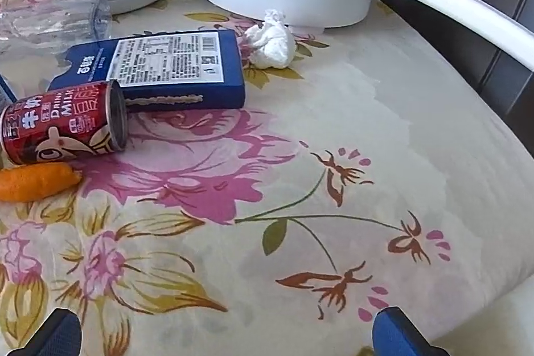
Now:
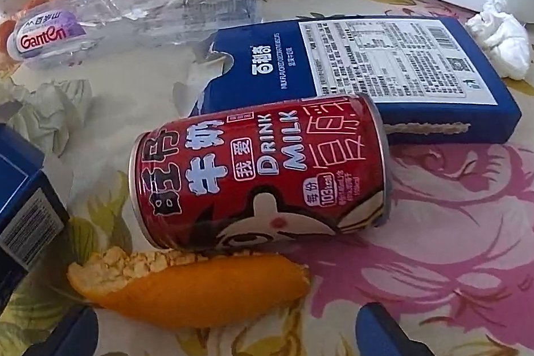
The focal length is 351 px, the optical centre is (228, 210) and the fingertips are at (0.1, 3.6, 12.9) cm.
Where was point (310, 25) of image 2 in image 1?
[124, 42]
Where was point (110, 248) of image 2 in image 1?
out of view
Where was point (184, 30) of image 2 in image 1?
[56, 45]
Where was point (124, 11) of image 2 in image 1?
[20, 31]
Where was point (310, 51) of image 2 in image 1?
[114, 58]
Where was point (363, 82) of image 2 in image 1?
[134, 75]
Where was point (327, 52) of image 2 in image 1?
[123, 59]
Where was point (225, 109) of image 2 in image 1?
[50, 90]
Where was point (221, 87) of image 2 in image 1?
[58, 81]
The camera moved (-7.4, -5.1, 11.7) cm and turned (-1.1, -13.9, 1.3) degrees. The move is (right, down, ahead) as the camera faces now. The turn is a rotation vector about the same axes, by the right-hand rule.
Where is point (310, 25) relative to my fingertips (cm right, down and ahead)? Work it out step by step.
Match in image 1: (124, 42)
Lens distortion: too large to triangulate
Depth ≈ 17.7 cm
Right of the camera ≈ 4.7 cm
Down from the camera ≈ -10.6 cm
From the fingertips = (right, down, depth) - fingertips = (4.7, -10.6, 17.7) - (0.1, 3.6, 12.9) = (4.6, -14.2, 4.8) cm
Between the fingers? no
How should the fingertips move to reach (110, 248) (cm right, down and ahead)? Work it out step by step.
Match in image 1: out of view, so can't triangulate
Depth ≈ 14.7 cm
Right of the camera ≈ -5.2 cm
Down from the camera ≈ 1.6 cm
From the fingertips = (right, down, depth) - fingertips = (-5.2, 1.6, 14.7) - (0.1, 3.6, 12.9) = (-5.3, -2.0, 1.8) cm
Between the fingers? no
